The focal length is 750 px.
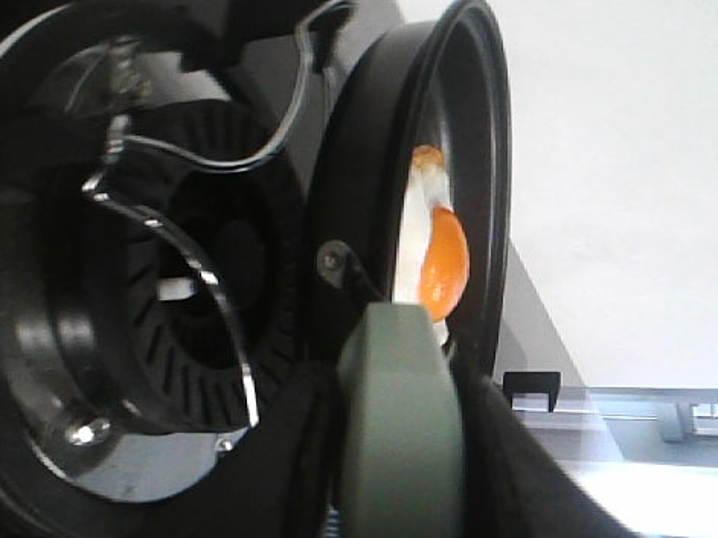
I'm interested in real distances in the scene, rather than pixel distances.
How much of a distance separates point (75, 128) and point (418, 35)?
0.367 feet

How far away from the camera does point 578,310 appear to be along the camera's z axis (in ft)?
3.001

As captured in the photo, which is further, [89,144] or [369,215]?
[369,215]

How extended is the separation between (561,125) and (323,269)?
0.435 meters

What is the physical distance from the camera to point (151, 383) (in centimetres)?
22.1

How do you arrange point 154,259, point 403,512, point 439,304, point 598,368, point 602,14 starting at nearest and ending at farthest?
point 403,512, point 154,259, point 439,304, point 602,14, point 598,368

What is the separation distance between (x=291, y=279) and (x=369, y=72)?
9.6cm

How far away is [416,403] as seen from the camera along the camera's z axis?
104 millimetres

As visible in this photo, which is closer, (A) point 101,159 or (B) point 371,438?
(B) point 371,438

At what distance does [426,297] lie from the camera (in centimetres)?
26.7

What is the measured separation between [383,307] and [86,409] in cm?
13.1

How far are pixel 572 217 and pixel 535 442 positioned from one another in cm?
64.6

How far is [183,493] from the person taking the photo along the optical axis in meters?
0.080

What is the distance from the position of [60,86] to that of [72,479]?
11.5 centimetres

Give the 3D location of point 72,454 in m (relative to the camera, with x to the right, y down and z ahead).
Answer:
(-0.083, 0.054, 0.224)

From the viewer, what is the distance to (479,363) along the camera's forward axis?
0.357m

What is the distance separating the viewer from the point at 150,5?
0.259 meters

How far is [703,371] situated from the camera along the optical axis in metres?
1.050

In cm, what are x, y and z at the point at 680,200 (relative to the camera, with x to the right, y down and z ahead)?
(29.0, -6.2, 66.1)

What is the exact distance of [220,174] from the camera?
10.16 inches

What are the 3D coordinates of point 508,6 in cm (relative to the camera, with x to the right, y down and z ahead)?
(9.8, -17.1, 48.3)

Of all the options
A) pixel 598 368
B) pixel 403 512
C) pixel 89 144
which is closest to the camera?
pixel 403 512
